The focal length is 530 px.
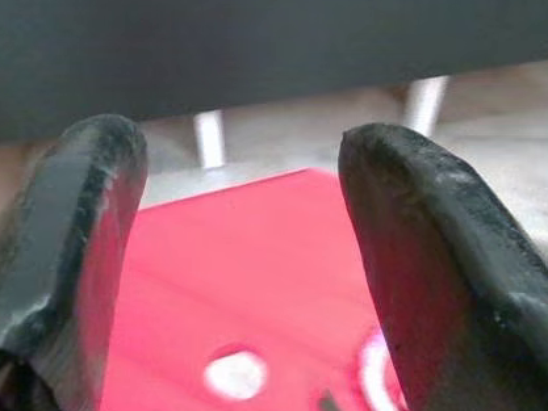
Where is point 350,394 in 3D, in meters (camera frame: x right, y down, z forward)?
(0.037, 0.095, 0.281)

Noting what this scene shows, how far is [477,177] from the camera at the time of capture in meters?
0.07

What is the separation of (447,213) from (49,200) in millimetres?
49

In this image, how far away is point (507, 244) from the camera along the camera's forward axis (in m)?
0.06

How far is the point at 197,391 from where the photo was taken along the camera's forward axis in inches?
10.99

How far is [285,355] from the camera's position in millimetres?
295

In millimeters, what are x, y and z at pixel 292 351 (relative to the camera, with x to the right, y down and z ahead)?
(9, 78, 297)

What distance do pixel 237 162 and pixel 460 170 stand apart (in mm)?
854

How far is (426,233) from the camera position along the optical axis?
6.9cm

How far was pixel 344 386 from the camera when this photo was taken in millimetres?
284

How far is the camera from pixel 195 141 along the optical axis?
964 mm

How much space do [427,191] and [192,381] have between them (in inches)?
9.44

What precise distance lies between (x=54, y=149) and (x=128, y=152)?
0.01 m

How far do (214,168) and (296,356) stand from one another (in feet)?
2.13

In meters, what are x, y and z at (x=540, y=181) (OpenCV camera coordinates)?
(0.505, -0.047, 1.061)

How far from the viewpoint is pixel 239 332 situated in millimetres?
304

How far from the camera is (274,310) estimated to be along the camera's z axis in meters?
0.31

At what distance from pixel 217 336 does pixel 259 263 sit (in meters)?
0.06
